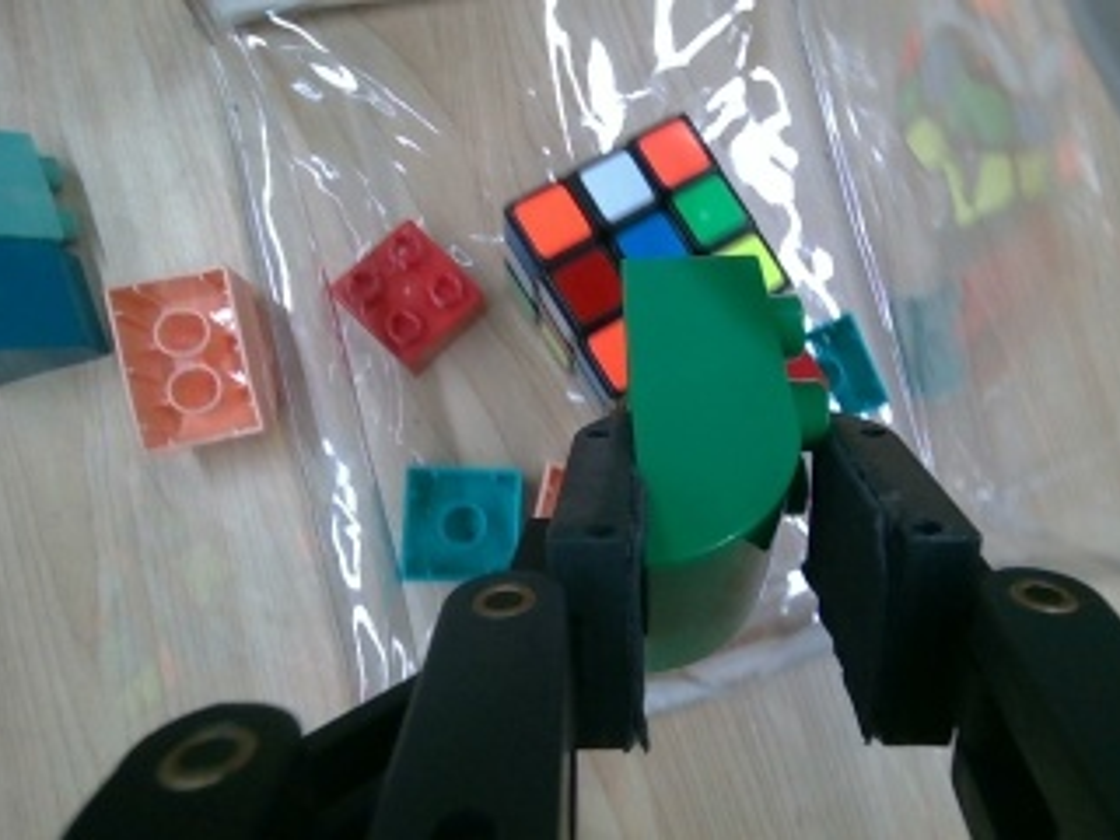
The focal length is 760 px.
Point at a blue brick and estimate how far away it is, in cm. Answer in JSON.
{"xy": [834, 341], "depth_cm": 23.7}
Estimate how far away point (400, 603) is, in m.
0.227
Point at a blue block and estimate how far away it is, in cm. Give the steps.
Position in the image: (12, 309)
Edge pixels: (17, 239), (17, 376)
Apparent size = 376 - 239 = 137 px
True size: about 3.7 cm
Distance from the camera = focal length * true size / apparent size = 760 * 3.7 / 137 = 20.5 cm
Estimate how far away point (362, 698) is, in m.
0.223
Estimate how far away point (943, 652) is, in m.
0.076
